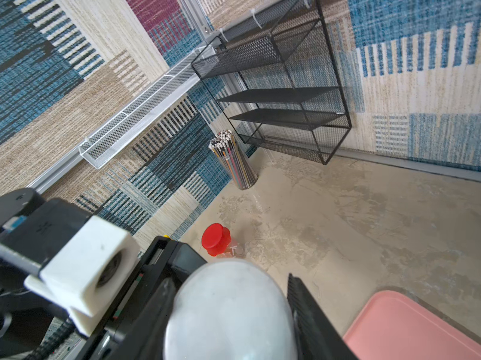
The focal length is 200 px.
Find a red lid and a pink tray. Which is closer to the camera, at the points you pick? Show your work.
Red lid: pixel (215, 240), depth: about 47.9 cm
Pink tray: pixel (396, 330), depth: about 30.7 cm
Comparison: 30.7 < 47.9
Closer: pink tray
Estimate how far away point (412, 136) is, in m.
0.449
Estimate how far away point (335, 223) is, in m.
0.462
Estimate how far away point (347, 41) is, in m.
0.409
